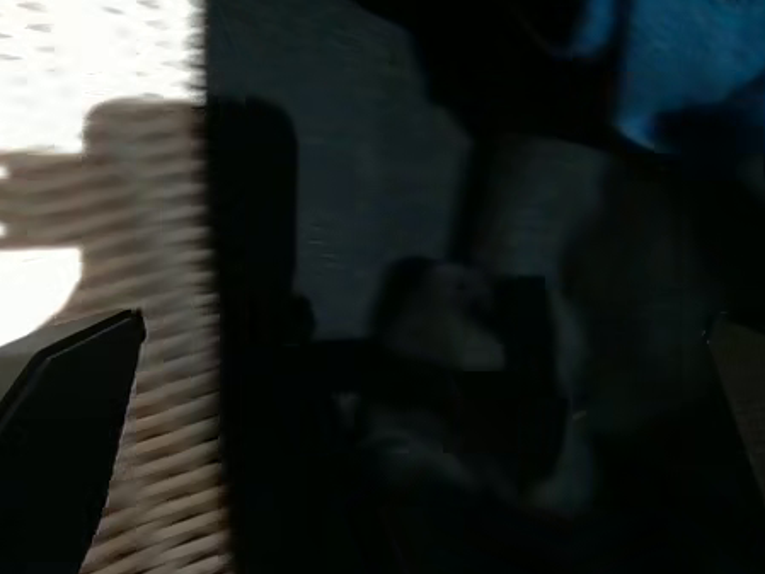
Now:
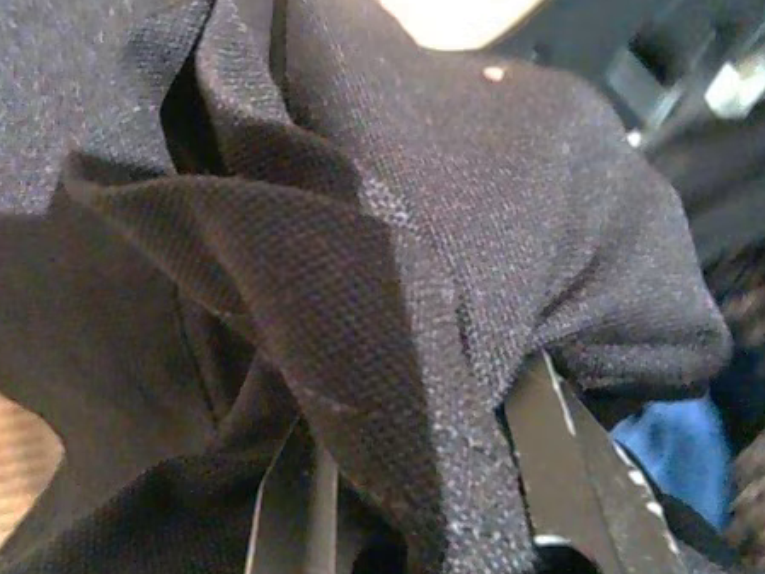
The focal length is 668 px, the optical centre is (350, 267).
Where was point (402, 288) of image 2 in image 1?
moved
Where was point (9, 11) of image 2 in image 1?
out of view
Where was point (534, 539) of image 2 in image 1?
moved
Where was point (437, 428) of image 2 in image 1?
moved
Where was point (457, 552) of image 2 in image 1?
moved
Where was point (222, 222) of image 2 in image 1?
moved
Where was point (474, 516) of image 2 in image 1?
moved
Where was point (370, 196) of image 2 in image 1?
moved
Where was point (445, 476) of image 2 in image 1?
moved
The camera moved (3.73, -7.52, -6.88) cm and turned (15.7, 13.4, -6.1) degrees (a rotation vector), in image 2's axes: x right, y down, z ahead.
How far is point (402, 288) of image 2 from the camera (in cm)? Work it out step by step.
Same point in image 1: it moved, so can't triangulate
Depth ≈ 7.4 cm
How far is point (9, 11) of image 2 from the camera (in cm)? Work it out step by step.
Same point in image 1: out of view, so can't triangulate
Depth ≈ 14.7 cm
